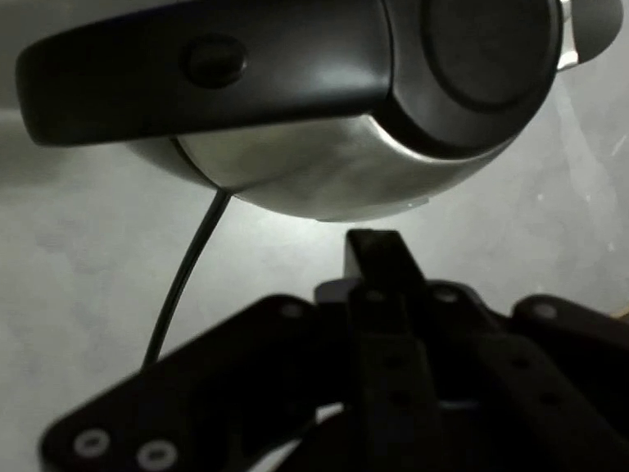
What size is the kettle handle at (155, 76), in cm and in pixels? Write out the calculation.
Actual span ≈ 11.8 cm
Edges: (20, 99), (389, 37)
Span in pixels = √((389 - 20)² + (99 - 37)²) = 374 px
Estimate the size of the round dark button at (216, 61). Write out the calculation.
Actual span ≈ 1.8 cm
Edges: (180, 61), (246, 61)
Span in pixels = 246 - 180 = 66 px
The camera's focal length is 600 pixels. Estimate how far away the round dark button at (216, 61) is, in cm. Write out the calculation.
Depth = focal length · actual span / span in pixels = 600 · 1.8 / 66 = 16.4 cm
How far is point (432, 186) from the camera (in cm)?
22.0
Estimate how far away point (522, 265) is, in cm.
47.8
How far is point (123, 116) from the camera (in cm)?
17.2
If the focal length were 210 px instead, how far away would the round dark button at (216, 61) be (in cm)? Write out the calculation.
Depth = focal length · actual span / span in pixels = 210 · 1.8 / 66 = 5.7 cm
